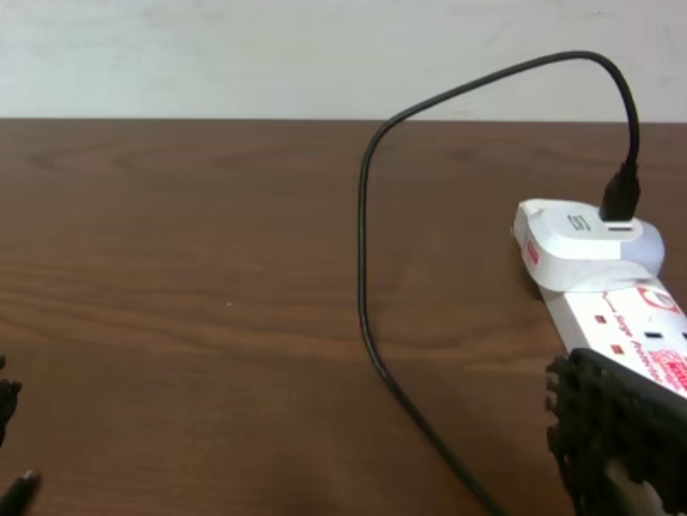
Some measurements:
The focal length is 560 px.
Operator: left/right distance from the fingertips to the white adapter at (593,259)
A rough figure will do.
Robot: 18 cm to the right
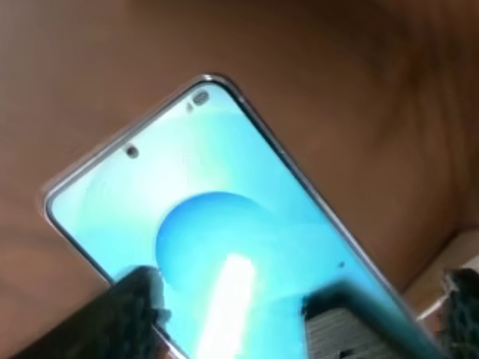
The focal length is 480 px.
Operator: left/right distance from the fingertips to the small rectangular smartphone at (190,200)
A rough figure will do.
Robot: 3 cm to the left
